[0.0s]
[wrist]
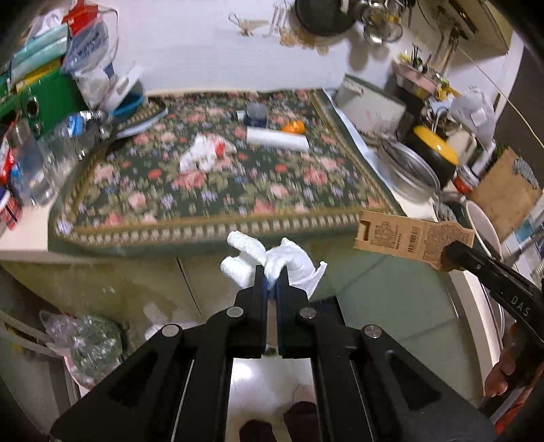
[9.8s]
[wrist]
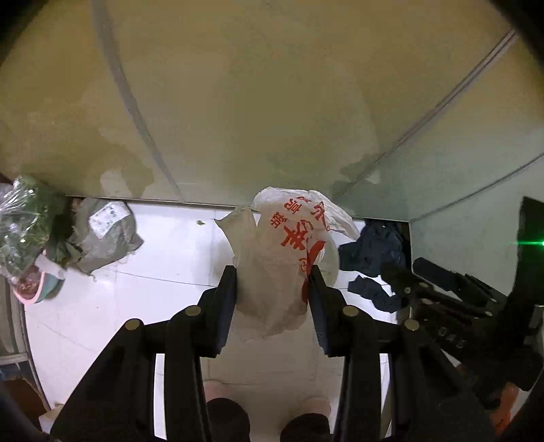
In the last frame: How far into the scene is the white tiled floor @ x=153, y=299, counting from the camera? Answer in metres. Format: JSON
{"answer_m": 0.415}
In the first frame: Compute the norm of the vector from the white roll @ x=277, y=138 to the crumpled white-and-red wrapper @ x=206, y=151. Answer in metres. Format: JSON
{"answer_m": 0.185}
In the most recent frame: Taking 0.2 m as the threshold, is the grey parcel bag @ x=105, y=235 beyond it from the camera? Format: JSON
{"answer": true}
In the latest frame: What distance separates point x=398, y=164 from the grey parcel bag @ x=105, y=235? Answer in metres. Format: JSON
{"answer_m": 0.637}
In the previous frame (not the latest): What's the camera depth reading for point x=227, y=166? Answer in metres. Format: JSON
{"answer_m": 0.388}
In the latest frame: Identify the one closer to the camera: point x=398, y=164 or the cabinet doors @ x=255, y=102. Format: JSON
{"answer": "cabinet doors @ x=255, y=102"}
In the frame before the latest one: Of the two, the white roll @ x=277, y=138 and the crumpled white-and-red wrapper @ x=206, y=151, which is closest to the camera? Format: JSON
{"answer": "crumpled white-and-red wrapper"}
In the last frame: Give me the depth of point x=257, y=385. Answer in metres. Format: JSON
{"answer_m": 0.402}
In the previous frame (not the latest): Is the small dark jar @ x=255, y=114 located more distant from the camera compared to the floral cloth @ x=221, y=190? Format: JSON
{"answer": true}
